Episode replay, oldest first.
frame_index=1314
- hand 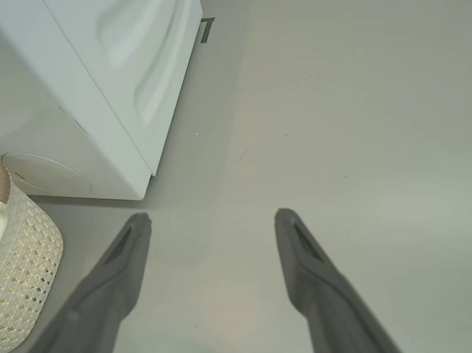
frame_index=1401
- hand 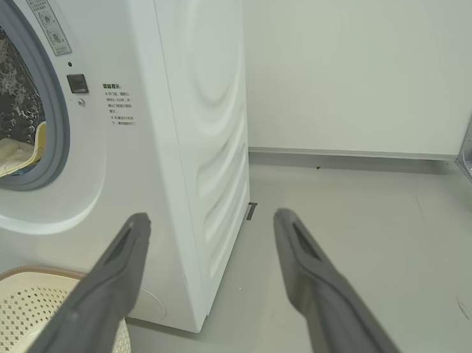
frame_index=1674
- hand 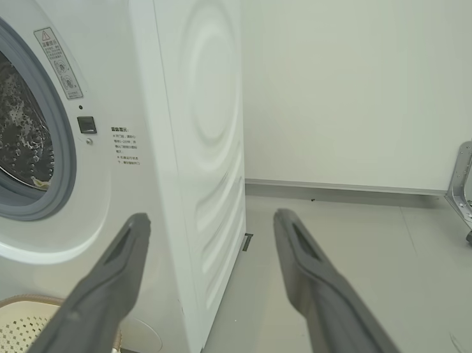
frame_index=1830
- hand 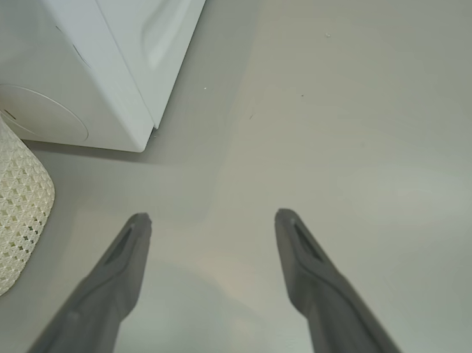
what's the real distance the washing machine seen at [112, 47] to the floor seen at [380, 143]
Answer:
about 32.2 cm
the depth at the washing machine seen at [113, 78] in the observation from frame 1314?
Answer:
about 33.1 cm
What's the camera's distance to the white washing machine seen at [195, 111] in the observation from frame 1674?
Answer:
about 46.5 cm
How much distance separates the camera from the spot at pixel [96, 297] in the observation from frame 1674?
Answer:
about 7.1 cm
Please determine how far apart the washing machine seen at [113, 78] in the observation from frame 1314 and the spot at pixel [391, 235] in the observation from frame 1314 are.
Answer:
about 36.1 cm
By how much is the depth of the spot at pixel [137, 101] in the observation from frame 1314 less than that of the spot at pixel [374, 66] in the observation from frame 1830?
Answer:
7.5 cm
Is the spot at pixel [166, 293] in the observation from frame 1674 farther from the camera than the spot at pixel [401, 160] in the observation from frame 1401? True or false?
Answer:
false
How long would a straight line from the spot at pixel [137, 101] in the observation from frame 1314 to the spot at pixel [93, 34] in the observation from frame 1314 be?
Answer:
about 10.0 cm
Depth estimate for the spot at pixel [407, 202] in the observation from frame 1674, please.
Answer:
about 108.7 cm
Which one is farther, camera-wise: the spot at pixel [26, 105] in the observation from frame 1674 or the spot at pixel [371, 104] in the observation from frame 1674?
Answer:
the spot at pixel [371, 104] in the observation from frame 1674
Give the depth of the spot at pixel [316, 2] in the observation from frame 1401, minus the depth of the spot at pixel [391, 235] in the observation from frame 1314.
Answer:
47.1 cm
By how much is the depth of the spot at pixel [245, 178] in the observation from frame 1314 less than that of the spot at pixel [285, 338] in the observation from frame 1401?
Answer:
13.4 cm
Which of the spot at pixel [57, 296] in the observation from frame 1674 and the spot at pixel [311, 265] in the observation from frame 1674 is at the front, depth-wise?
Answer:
the spot at pixel [311, 265] in the observation from frame 1674
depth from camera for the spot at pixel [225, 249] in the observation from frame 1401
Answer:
about 68.3 cm
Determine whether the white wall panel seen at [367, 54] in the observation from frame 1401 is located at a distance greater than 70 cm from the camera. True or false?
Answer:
true
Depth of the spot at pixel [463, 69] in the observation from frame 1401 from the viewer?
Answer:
about 87.7 cm
